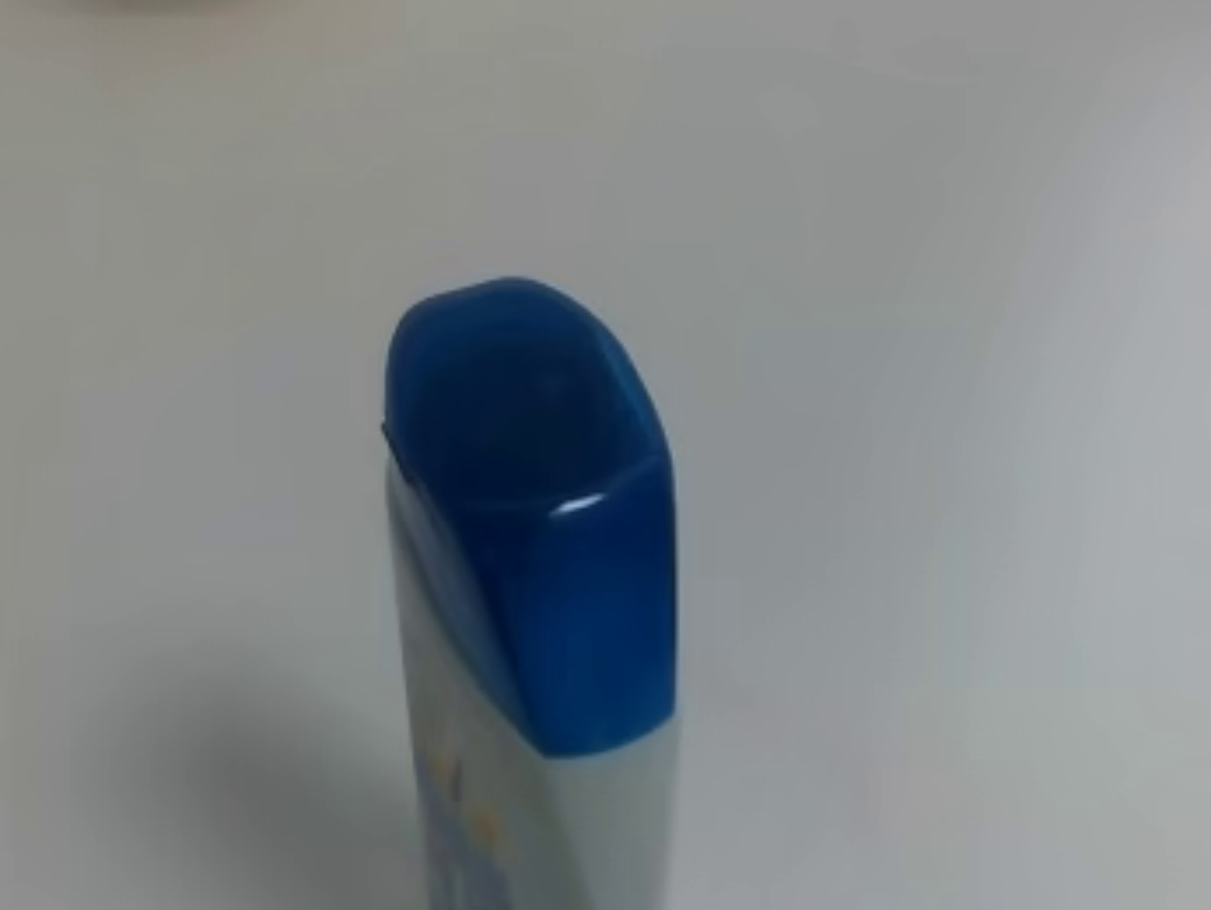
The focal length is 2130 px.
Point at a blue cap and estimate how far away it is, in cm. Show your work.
Location: (537, 698)
Edge pixels: (499, 280), (581, 752)
Size in pixels = √((581 - 499)² + (752 - 280)²) = 479 px
Actual size ≈ 6.4 cm
Distance from the camera = focal length · actual size / size in pixels = 2130 · 6.4 / 479 = 28.5 cm
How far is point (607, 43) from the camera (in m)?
0.573
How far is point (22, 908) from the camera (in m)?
0.408
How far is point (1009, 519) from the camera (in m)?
0.488
